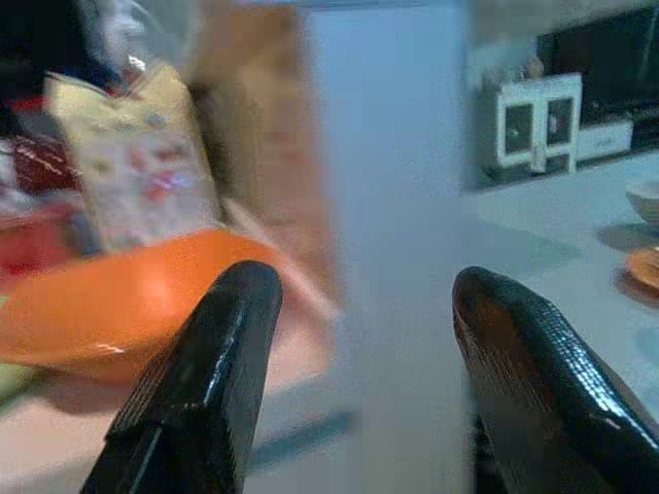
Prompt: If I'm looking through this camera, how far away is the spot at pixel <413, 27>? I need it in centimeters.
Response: I'd estimate 24 cm.

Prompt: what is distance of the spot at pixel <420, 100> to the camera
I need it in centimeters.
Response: It's roughly 25 cm from the lens.

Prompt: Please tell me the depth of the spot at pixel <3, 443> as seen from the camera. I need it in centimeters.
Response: It's 24 cm away.

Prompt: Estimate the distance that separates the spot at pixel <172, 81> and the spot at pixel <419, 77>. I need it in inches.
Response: Roughly 15 in in a straight line.

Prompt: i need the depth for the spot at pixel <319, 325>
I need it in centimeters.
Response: The spot at pixel <319, 325> sits about 28 cm away.

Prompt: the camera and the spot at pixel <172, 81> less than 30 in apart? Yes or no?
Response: Yes.

